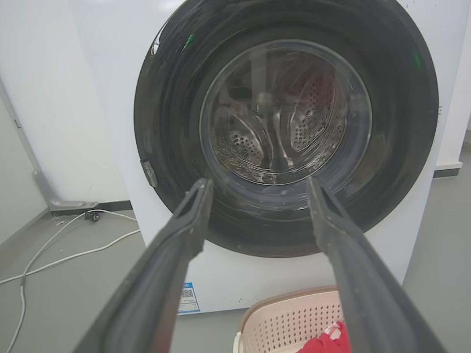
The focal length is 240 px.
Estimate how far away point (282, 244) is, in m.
0.481
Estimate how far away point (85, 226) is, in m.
1.060
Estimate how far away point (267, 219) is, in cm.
47.5
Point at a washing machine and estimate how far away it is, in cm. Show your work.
Location: (263, 93)
Edges: (115, 156), (436, 156)
Apparent span = 436 - 115 = 321 px
Physical span: about 60.1 cm
Depth = focal length * physical span / apparent span = 240 * 60.1 / 321 = 44.9 cm
